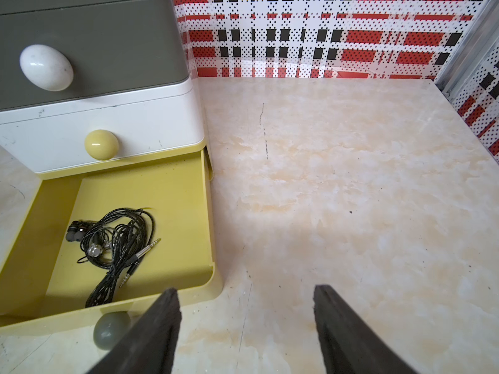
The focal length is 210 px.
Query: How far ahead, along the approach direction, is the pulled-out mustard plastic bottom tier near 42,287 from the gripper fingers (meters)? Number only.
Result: 0.094
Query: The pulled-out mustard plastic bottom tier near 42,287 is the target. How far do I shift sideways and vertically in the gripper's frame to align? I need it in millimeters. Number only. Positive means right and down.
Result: [-225, 110]
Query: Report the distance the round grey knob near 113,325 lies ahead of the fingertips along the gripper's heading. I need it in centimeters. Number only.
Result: 4.8
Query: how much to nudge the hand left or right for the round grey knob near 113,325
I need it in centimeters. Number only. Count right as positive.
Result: -11.6
